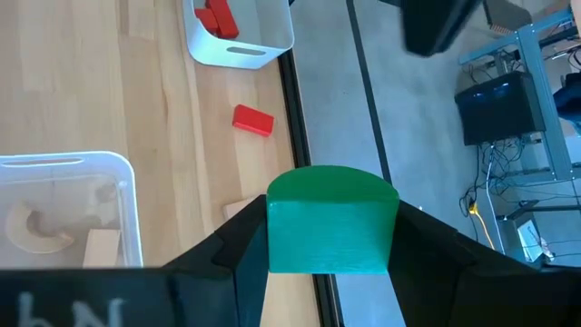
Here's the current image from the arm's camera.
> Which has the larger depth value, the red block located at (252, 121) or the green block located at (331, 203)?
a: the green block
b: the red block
b
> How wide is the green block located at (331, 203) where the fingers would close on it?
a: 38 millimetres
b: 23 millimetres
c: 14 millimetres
a
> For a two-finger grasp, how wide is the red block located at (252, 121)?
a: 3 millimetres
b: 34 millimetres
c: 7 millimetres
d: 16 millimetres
b
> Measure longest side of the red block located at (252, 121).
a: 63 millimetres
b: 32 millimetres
a
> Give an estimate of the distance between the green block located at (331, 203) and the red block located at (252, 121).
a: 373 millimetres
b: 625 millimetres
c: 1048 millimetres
a
